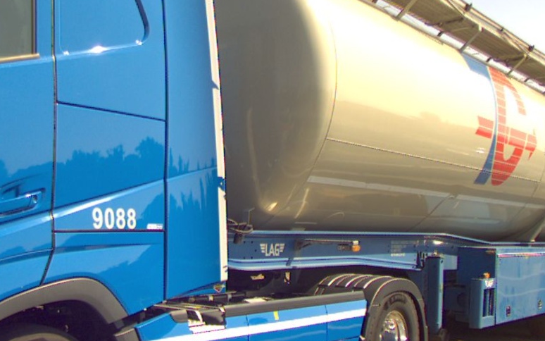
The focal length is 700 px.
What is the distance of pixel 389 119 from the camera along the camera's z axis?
20.4 ft

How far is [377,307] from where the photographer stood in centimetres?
596

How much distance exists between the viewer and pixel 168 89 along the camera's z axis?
3952mm

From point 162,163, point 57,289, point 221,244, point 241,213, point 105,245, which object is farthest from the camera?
point 241,213

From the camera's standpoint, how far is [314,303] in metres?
5.14

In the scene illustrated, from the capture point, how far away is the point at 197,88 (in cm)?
420

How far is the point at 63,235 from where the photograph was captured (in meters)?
3.26

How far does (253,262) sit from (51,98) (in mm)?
2494

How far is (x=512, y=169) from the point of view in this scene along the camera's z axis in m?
8.86

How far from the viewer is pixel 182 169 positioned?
4.06 metres

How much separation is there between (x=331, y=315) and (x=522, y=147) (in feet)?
15.1

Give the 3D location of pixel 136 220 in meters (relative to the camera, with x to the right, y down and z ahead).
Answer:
(-0.72, 0.26, 3.69)

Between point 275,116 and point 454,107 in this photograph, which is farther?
point 454,107

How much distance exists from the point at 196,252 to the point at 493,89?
5.23m

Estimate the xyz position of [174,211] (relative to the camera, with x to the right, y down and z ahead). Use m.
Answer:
(-0.55, 0.22, 3.96)

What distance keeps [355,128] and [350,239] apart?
1333 millimetres

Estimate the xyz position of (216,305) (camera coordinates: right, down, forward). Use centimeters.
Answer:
(-38, 88, 472)

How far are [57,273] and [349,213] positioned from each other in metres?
3.77

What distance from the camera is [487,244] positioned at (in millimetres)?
9849

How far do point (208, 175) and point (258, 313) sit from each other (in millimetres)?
979

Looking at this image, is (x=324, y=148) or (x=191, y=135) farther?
(x=324, y=148)

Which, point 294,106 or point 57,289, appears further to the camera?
point 294,106

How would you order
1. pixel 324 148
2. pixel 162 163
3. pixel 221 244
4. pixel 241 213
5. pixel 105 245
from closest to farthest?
pixel 105 245 → pixel 162 163 → pixel 221 244 → pixel 241 213 → pixel 324 148
